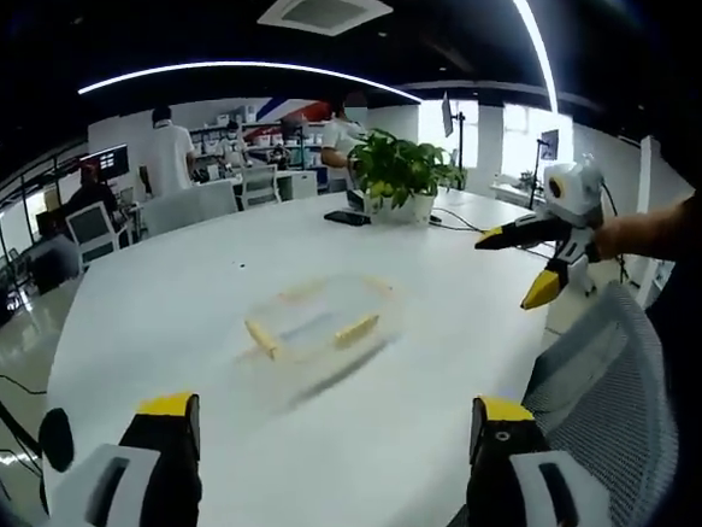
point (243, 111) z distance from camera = 194.0 in
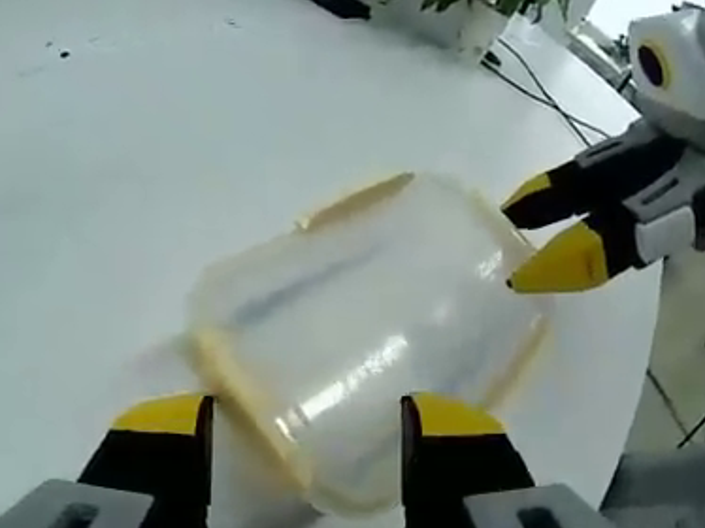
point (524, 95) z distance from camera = 24.4 in
